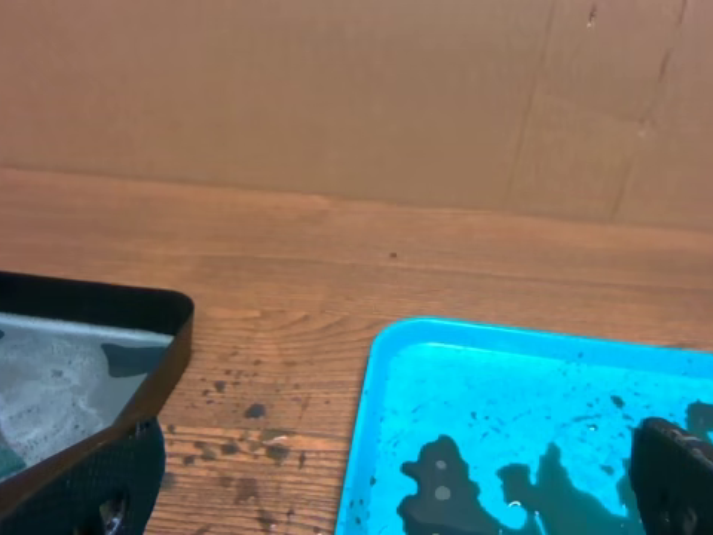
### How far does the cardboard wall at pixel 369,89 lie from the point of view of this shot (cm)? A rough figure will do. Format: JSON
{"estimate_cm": 56}

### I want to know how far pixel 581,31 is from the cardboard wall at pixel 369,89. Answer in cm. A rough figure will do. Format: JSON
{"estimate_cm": 24}

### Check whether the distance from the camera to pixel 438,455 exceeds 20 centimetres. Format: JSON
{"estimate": true}

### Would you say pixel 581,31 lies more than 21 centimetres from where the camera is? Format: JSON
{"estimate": true}

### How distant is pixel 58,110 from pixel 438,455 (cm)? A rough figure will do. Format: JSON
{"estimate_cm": 59}

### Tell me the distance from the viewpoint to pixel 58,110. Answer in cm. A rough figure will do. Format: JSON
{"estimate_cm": 60}

